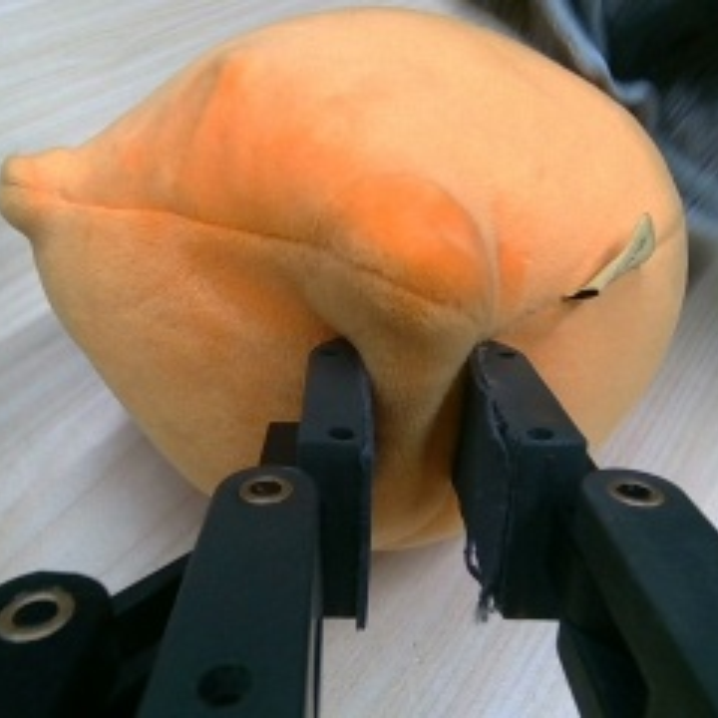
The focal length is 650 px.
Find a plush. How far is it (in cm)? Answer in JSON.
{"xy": [348, 186], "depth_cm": 9.5}
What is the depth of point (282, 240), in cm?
10.0
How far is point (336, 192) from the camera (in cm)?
9.5
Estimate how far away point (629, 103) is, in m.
0.199
